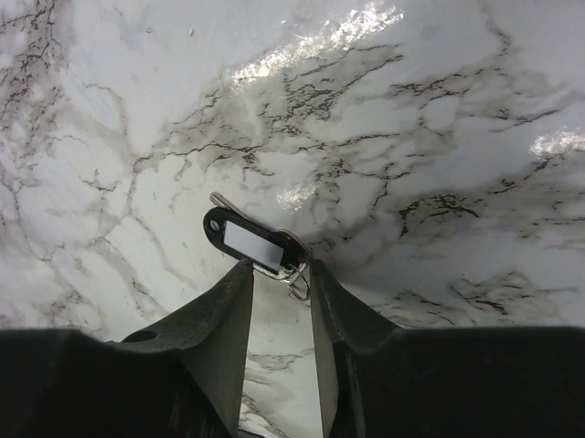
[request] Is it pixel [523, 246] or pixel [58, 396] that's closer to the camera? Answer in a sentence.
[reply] Of pixel [58, 396] and pixel [523, 246], the one nearer the lens is pixel [58, 396].
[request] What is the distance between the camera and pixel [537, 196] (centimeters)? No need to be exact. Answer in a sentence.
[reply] In camera coordinates, pixel [537, 196] has a depth of 10 cm.
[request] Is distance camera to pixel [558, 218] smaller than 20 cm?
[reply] yes
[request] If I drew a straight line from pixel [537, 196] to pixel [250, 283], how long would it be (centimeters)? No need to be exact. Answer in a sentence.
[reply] The 3D distance between pixel [537, 196] and pixel [250, 283] comes to 10 cm.
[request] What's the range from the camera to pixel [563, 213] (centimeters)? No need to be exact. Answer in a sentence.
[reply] The camera sees pixel [563, 213] at a depth of 10 cm.
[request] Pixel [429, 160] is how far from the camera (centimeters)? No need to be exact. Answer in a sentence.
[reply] Along the camera's viewing axis, pixel [429, 160] is 11 cm out.
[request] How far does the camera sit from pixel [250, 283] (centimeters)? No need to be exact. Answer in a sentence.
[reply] From the lens, pixel [250, 283] is about 13 cm away.
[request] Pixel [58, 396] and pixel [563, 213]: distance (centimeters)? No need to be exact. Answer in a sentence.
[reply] Pixel [563, 213] lies at a distance from pixel [58, 396] of about 12 cm.
